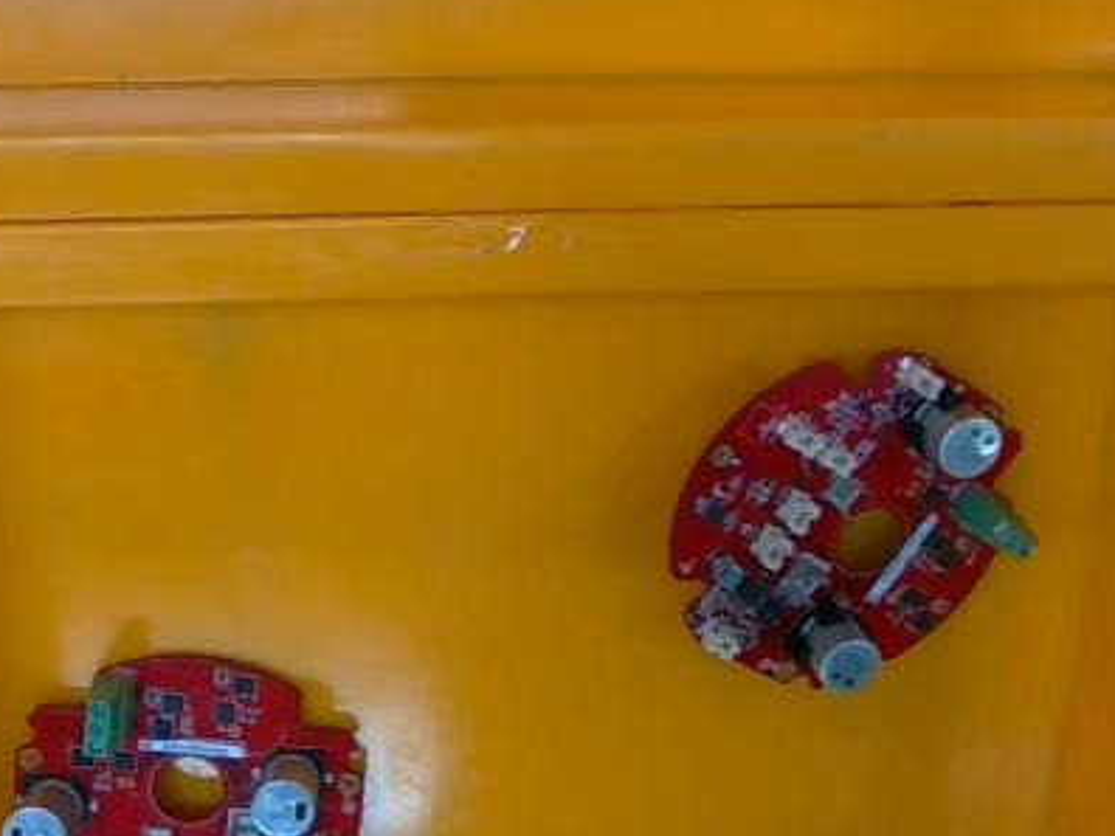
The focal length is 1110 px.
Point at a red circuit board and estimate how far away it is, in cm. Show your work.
Pixel: (226, 716)
Edges: (16, 793), (362, 808)
Size in the image = √((362 − 16)² + (808 − 793)²) = 346 px
Real size ≈ 9.0 cm
Depth = focal length × real size / size in the image = 1110 × 9.0 / 346 = 28.9 cm
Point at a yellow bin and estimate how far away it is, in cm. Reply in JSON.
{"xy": [389, 249], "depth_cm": 19.6}
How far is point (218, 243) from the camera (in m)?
0.195
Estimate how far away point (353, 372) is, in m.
0.267
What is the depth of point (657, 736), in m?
0.302
